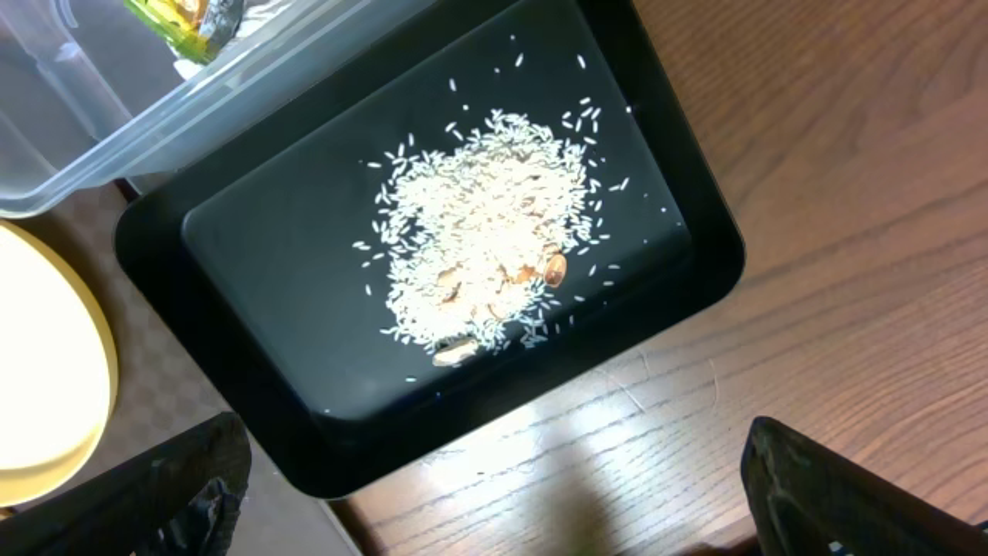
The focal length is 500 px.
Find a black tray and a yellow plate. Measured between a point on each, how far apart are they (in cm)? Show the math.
Black tray: pixel (241, 261), depth: about 28.2 cm
Yellow plate: pixel (56, 339), depth: about 29.3 cm
Difference in the image plane: about 12.4 cm
Depth difference = 29.3 - 28.2 = 1.1 cm
Distance = sqrt(difference in the image plane^2 + depth difference^2) = sqrt(12.4^2 + 1.1^2) = 12.4 cm
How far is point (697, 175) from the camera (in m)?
0.245
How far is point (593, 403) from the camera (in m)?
0.308
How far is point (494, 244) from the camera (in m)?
0.275
